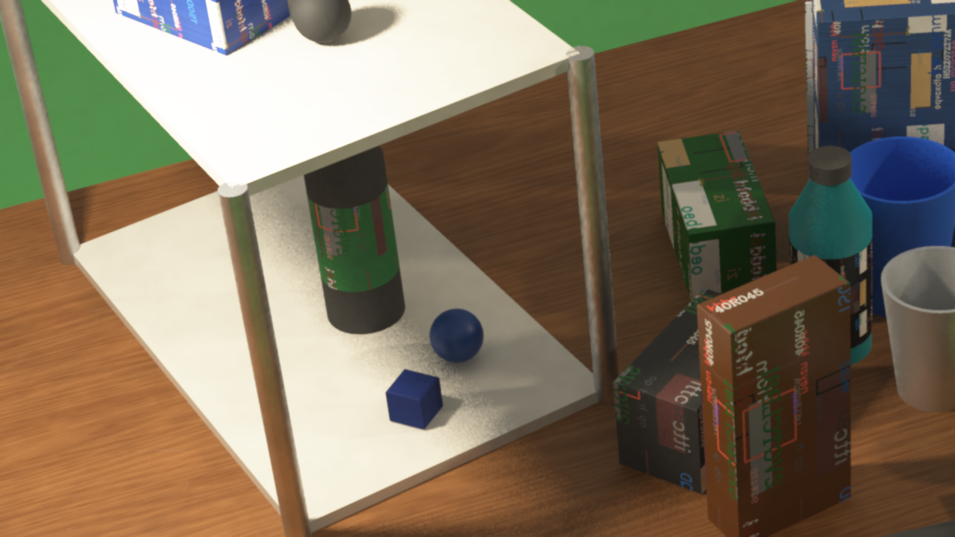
> What's the depth of the box at <715, 212> in this frame? Give it in meters. Return JSON.
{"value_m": 1.75}
> Is the gap between the camera and the ball at <456, 335> smaller than 4 meters? Return JSON.
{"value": true}
> The point at <845, 465> or the point at <177, 322>, which one's closer? Return JSON.
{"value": "point at <845, 465>"}
